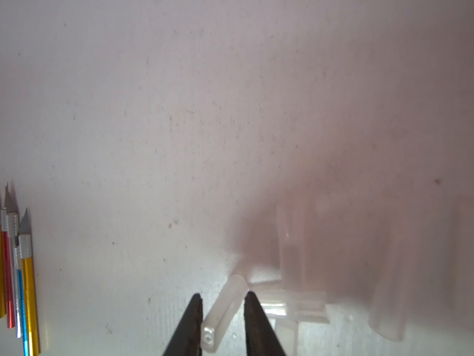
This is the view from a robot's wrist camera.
how much distance between gripper fingers and the translucent whitish protective cap near (215, 323)
~0.6 inches

